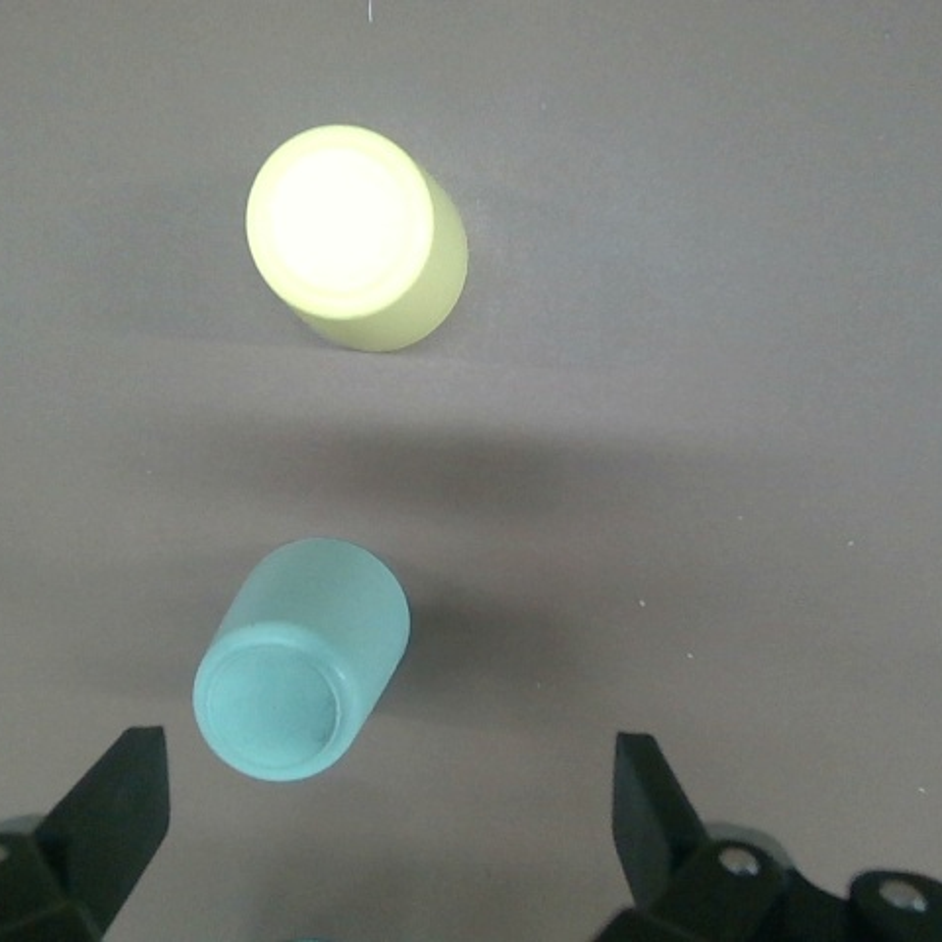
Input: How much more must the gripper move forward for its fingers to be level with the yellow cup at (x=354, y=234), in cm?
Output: ~7.7 cm.
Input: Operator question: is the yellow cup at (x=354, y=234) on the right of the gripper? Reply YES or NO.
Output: NO.
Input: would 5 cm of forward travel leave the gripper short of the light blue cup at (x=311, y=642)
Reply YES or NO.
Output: YES.
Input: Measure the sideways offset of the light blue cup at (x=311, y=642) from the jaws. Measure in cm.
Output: Left by 3.3 cm.
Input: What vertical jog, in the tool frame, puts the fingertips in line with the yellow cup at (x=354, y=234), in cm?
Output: Up by 12.3 cm.
